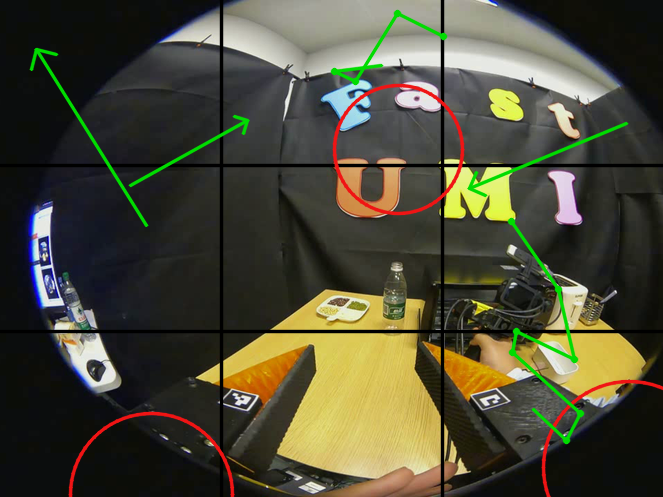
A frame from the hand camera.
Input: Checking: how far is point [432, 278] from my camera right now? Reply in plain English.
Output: Approximately 43.2 cm.
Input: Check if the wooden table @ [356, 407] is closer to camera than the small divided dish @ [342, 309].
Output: Yes
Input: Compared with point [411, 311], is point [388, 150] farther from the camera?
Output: Yes
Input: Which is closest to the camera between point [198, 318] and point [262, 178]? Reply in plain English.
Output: Point [198, 318] is closer.
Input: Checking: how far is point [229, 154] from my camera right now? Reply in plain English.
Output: About 71.9 cm.
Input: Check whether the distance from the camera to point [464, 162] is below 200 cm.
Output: Yes
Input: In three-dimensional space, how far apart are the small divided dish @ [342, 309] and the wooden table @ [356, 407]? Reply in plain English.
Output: approx 38.8 cm
